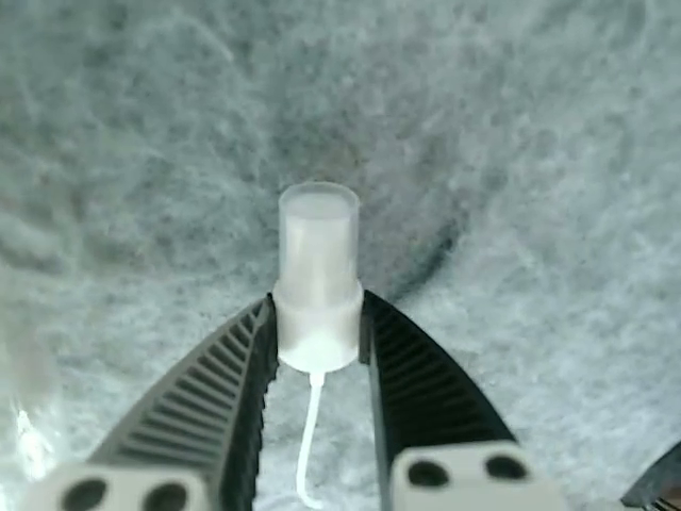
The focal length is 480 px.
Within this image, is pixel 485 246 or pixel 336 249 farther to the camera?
pixel 485 246

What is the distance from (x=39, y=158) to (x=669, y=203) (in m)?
0.176

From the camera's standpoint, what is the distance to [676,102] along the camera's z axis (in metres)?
0.127

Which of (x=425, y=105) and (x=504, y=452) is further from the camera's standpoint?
(x=425, y=105)

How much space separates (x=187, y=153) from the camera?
12.0cm

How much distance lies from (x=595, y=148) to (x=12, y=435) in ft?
0.672

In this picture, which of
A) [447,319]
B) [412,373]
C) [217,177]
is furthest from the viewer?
[447,319]

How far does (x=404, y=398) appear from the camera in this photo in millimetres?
95

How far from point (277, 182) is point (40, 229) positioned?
0.207 ft

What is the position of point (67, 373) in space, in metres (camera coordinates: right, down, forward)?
(-0.086, 0.037, 0.152)

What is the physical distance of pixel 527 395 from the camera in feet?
0.618

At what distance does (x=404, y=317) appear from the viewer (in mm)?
119

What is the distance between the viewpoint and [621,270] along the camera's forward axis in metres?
0.160

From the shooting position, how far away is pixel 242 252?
5.43 inches

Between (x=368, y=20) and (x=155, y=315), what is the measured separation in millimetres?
102

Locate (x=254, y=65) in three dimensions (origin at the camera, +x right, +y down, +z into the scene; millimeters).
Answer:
(-19, -44, 111)

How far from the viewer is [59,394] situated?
15.4cm

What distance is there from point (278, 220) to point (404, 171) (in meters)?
0.037

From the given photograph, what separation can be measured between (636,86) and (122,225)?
0.458ft

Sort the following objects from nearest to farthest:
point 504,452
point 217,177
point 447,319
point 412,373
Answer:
point 504,452 < point 412,373 < point 217,177 < point 447,319

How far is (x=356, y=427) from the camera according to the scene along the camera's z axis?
0.183 metres

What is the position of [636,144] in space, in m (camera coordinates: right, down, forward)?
(0.083, -0.031, 0.134)

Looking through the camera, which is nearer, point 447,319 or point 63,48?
point 63,48
